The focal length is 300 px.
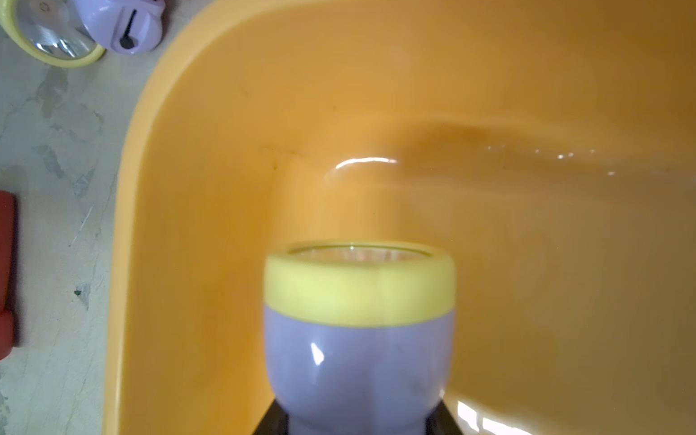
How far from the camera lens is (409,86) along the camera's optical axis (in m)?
0.08

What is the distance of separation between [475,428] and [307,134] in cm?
12.7

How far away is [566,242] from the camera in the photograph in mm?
105

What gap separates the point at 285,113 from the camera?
0.10m

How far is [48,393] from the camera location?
235 millimetres

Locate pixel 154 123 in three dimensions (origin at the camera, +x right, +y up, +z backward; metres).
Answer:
(-0.052, 0.023, -0.084)

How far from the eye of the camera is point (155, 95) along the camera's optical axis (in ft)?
0.27

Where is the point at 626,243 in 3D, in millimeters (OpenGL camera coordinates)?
(94, -8, -99)

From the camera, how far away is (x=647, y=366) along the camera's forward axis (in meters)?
0.10

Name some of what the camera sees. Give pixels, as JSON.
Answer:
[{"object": "lilac flashlight", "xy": [360, 339]}]

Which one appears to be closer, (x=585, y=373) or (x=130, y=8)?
(x=585, y=373)

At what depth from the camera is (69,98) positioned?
219 millimetres

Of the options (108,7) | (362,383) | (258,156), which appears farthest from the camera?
(108,7)

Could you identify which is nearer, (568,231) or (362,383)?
(362,383)

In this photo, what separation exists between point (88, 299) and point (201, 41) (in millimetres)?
223

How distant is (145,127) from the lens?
0.280ft

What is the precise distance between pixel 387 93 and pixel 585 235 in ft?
0.27

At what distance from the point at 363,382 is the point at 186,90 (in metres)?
0.08
